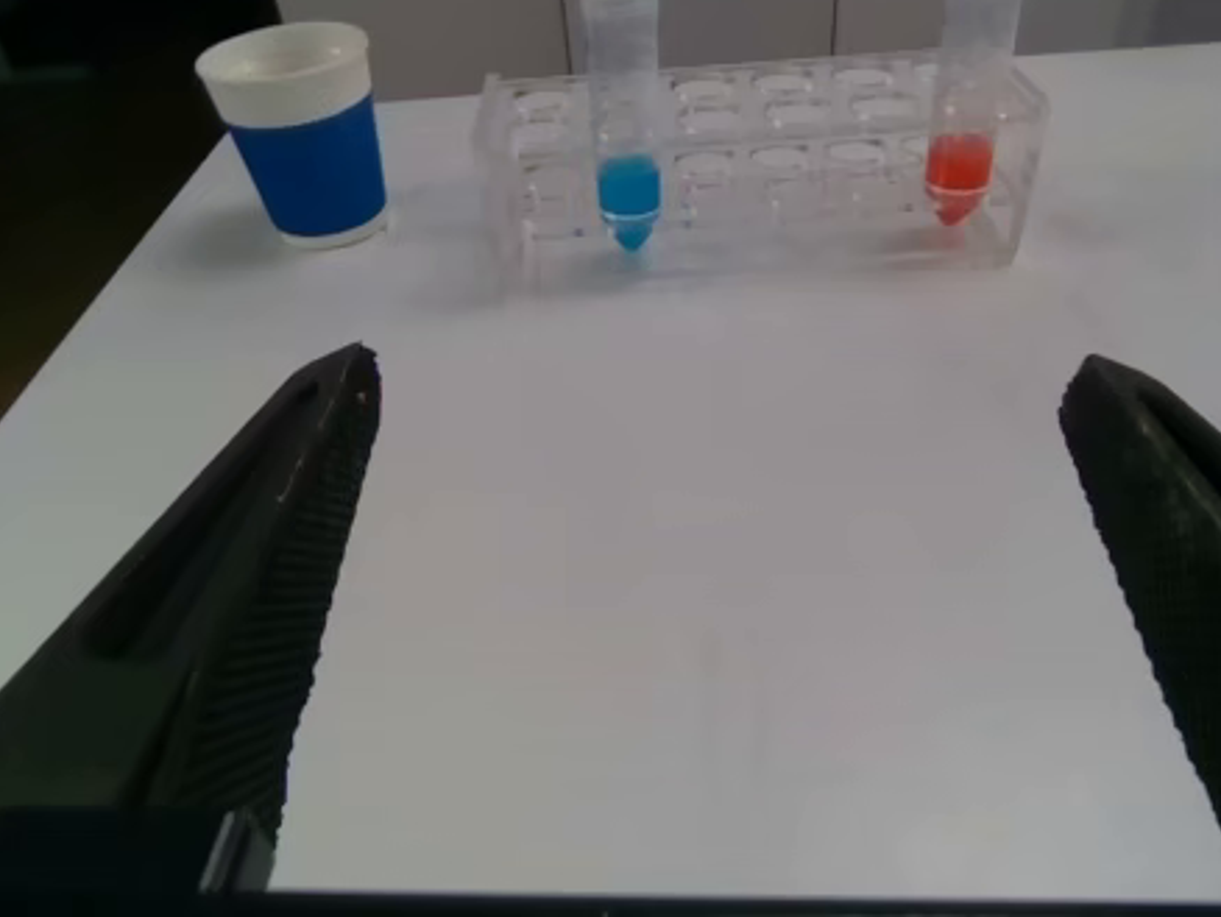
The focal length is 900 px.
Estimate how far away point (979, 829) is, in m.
0.219
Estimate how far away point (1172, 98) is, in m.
0.527
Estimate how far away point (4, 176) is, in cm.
245.5
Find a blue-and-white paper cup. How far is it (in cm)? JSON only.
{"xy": [291, 82], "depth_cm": 39.5}
